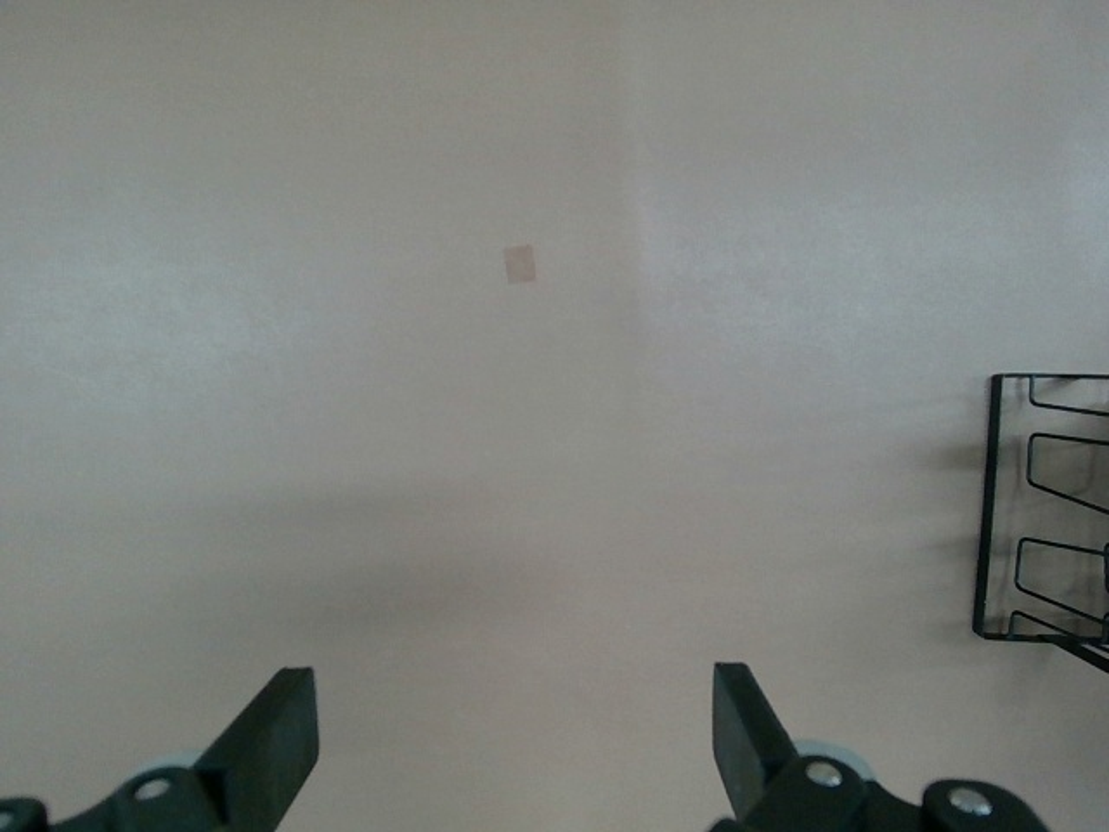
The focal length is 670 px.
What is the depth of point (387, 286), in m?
0.57
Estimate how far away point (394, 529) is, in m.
0.58
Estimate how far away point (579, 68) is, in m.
0.55
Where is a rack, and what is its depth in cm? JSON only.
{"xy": [1042, 588], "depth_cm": 56.8}
